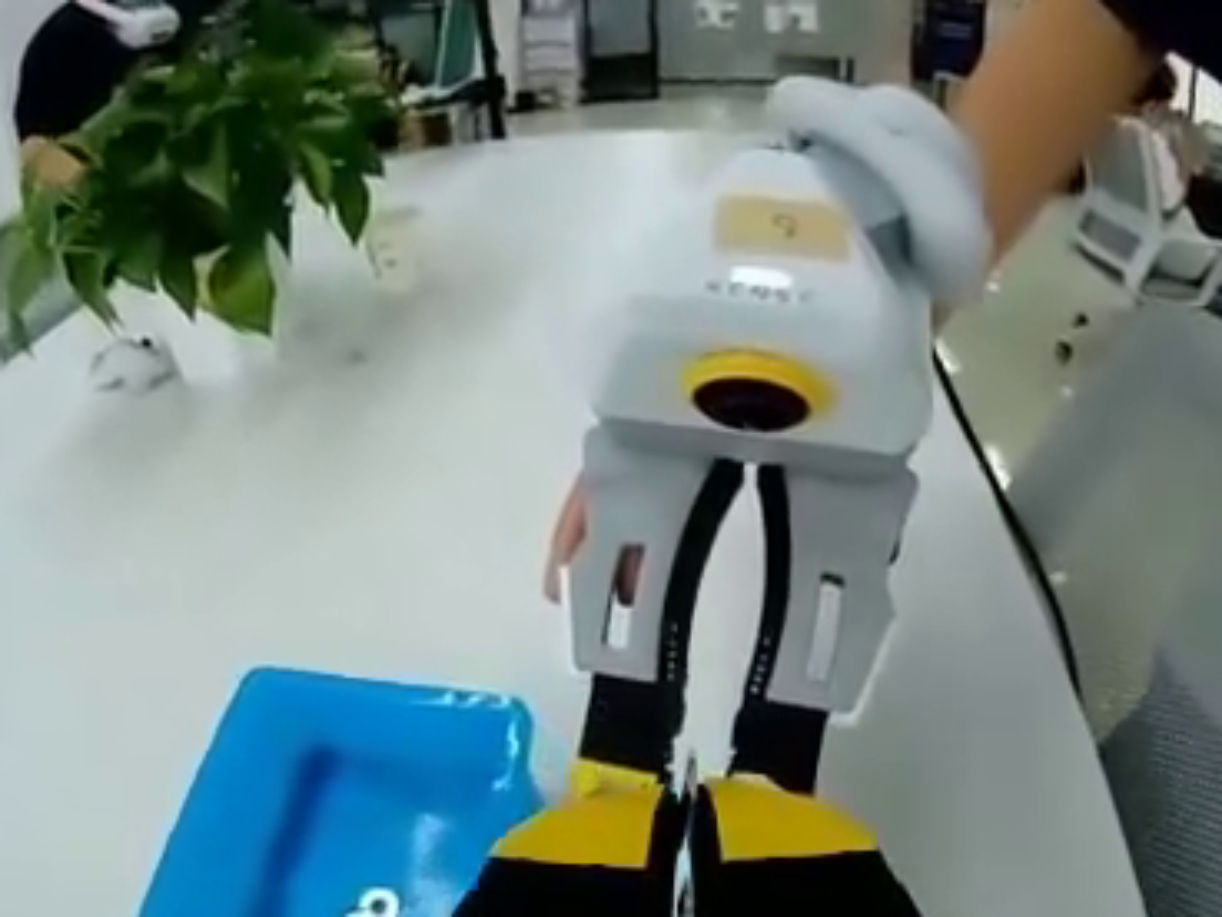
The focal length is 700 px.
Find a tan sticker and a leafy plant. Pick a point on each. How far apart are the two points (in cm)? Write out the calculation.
Tan sticker: pixel (755, 224), depth ≈ 12.4 cm
Leafy plant: pixel (204, 147), depth ≈ 37.2 cm
Difference in the image plane ≈ 38.9 cm
Depth difference = 37.2 - 12.4 = 24.8 cm
Total distance = sqrt(difference in the image plane^2 + depth difference^2) = sqrt(38.9^2 + 24.8^2) = 46.1 cm
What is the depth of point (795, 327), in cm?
11.8
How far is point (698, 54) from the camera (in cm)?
553.9
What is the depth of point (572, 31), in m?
5.459
